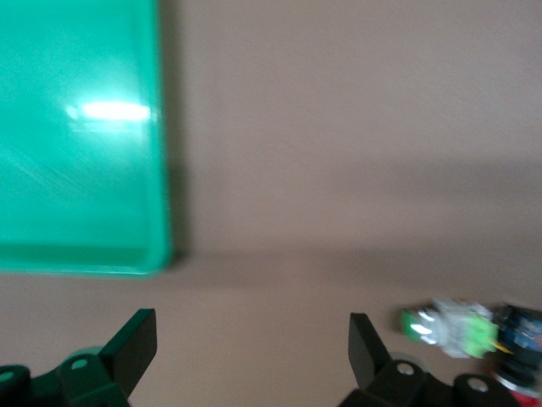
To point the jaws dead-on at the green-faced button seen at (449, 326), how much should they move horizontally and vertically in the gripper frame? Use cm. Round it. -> Right 15 centimetres, down 4 centimetres.
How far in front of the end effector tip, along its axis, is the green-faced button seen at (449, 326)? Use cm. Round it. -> Roughly 9 centimetres.
